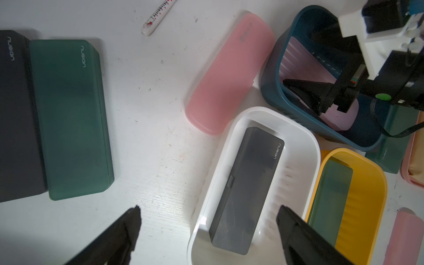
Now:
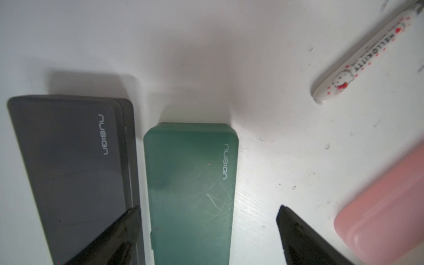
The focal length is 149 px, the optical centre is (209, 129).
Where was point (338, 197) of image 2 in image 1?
[181, 94]
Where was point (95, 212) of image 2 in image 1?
out of view
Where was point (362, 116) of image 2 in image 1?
[175, 44]
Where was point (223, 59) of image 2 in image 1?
[86, 15]
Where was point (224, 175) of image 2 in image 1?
[84, 65]
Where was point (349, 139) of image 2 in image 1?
[173, 57]
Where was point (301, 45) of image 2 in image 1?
[129, 9]
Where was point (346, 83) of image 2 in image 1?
[151, 22]
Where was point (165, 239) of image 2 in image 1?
[48, 115]
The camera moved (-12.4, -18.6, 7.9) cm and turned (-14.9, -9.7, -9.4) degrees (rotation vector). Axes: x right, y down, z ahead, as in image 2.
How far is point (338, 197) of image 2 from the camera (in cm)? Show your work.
Same point in image 1: (181, 94)
Lens distortion: small, but non-square pixels can throw off triangulation
Depth ≈ 15.3 cm
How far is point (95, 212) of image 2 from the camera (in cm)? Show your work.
Same point in image 1: out of view, so can't triangulate
Depth ≈ 11.6 cm
